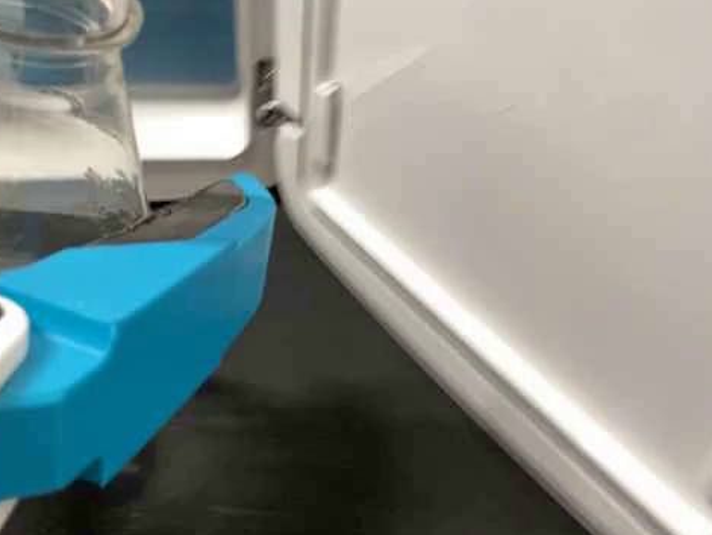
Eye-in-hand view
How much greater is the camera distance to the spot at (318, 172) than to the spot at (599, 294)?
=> approximately 10.4 centimetres
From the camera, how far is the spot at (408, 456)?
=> approximately 22.8 centimetres
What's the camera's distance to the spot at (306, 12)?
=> approximately 25.9 centimetres
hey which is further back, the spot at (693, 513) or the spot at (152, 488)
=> the spot at (152, 488)
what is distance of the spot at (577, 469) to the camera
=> approximately 20.1 centimetres
